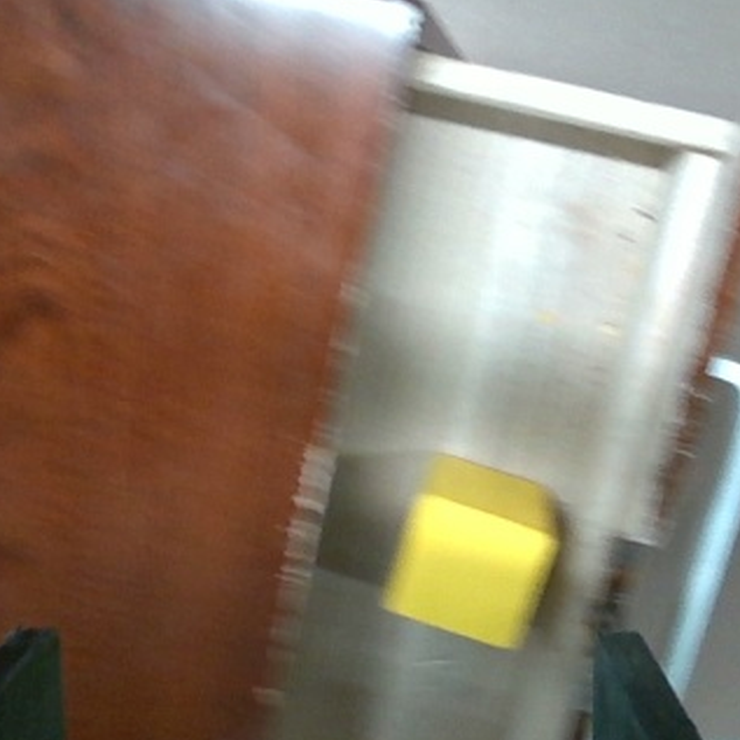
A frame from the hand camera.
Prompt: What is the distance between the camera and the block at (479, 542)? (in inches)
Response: 12.8in

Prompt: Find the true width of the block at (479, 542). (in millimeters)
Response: 54mm

